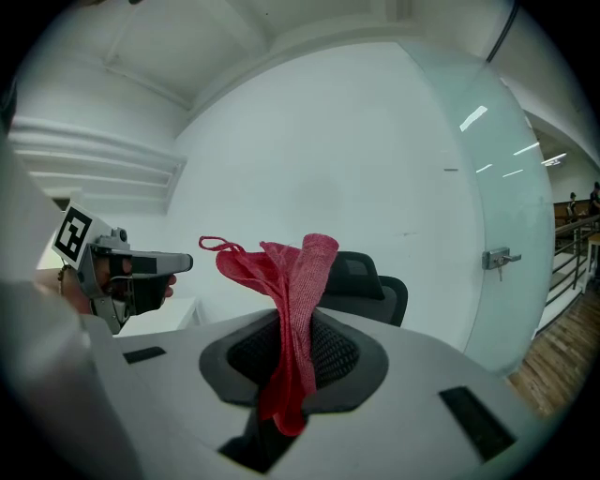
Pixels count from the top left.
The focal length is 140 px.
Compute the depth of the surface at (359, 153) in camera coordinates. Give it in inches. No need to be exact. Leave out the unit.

23

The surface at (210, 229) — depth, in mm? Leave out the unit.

958

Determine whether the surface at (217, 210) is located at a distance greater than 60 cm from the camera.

yep

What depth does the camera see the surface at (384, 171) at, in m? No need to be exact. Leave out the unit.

0.56

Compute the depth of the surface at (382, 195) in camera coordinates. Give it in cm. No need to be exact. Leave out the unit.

57

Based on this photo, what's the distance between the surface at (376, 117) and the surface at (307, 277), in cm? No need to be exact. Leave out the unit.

87

